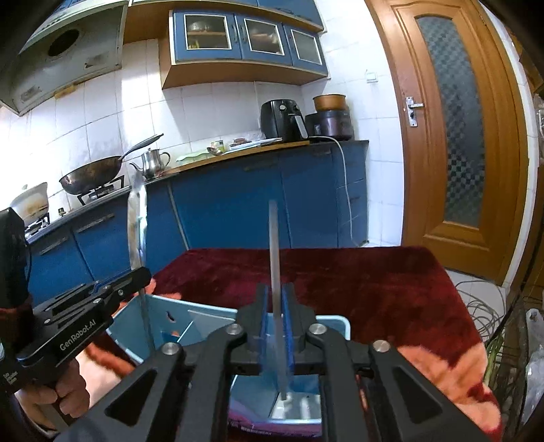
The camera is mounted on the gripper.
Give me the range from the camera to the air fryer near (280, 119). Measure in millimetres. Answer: 1026 mm
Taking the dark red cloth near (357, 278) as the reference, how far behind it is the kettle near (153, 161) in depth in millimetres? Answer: 587 mm
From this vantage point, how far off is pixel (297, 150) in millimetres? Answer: 909 mm
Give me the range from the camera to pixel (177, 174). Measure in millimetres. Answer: 626 mm
